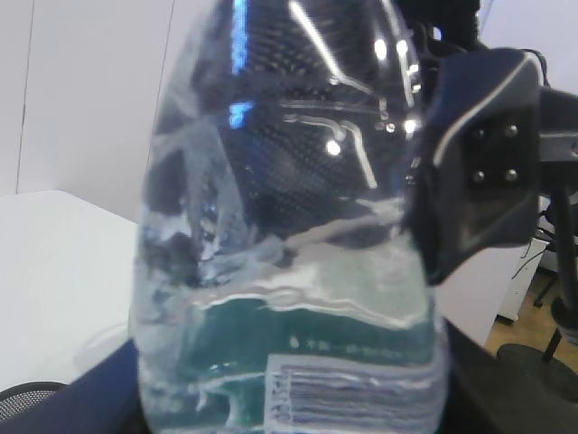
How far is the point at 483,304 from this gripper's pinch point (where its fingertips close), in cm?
173.5

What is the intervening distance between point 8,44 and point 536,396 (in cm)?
108.7

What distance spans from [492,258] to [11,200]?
4.890 ft

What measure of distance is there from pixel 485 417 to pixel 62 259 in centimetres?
85.5

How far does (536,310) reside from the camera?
9.879 feet

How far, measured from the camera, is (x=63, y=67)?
3.337ft

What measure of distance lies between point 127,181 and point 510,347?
2089 millimetres

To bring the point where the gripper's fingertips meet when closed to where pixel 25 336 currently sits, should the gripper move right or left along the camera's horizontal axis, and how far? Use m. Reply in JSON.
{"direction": "left", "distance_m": 0.346}

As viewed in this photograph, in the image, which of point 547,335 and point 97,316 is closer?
point 97,316

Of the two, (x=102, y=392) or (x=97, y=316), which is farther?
(x=97, y=316)

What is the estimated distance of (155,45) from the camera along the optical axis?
3.956ft

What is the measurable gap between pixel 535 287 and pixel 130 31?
321.0 centimetres

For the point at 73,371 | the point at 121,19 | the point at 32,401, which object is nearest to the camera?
the point at 32,401

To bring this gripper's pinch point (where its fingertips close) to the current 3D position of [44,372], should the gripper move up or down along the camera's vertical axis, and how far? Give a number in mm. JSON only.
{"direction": "down", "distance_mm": 171}

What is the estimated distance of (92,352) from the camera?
0.587 metres

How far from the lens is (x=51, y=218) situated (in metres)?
0.946

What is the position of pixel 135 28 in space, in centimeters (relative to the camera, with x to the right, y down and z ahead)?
(-39.2, -44.0, 113.8)

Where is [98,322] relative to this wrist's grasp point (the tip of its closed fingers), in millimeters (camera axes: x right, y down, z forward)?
(-279, 143, 528)

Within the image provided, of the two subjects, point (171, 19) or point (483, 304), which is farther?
point (483, 304)

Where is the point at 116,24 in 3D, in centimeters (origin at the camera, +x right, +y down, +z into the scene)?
(-42.1, -43.0, 109.1)

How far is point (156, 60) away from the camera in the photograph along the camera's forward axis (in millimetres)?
1225

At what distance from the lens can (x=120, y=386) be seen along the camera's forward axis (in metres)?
0.073

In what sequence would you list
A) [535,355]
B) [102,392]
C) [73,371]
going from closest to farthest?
[102,392] < [73,371] < [535,355]

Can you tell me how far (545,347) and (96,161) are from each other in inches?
99.18

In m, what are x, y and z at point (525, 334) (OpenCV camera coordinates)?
(1.368, 0.770, 2.612)

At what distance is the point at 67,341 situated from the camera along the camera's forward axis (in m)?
0.593

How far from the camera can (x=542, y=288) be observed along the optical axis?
325.7cm
